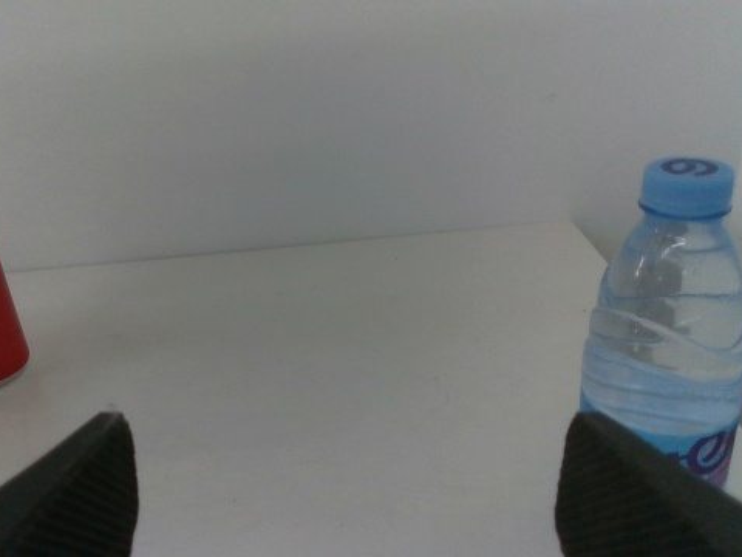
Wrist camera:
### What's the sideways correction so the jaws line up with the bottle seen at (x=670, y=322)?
Right 12.9 centimetres.

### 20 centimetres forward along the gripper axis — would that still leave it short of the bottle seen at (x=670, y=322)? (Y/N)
N.

